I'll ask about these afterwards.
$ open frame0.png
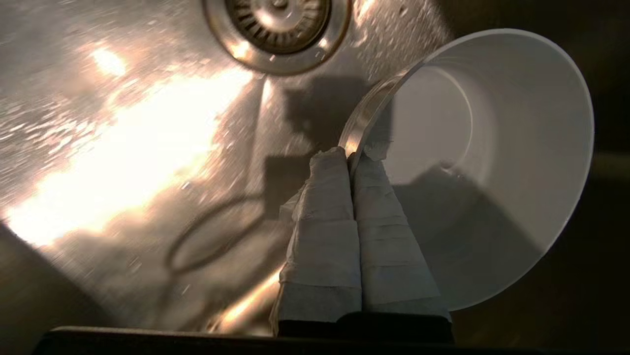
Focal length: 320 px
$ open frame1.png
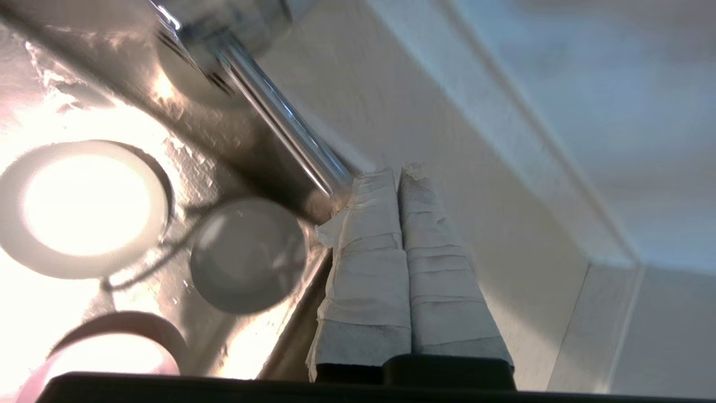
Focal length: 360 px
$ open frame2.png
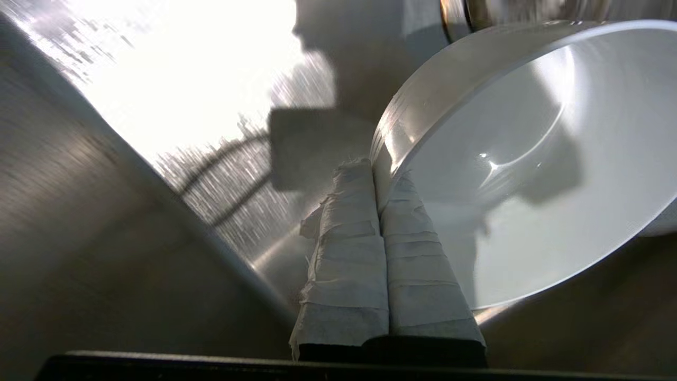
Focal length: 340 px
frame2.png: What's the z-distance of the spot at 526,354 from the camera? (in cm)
About 29.0 cm.
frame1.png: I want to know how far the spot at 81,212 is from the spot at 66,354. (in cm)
Roughly 13.3 cm in a straight line.
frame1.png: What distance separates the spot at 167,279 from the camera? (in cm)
Somewhere near 38.1 cm.
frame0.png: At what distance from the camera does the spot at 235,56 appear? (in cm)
The depth is 25.7 cm.
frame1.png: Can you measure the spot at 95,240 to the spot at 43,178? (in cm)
Roughly 7.1 cm.
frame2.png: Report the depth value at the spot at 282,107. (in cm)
Its depth is about 22.8 cm.
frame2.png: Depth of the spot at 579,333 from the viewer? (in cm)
I'd say 27.9 cm.
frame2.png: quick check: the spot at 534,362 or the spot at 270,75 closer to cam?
The spot at 270,75 is closer.
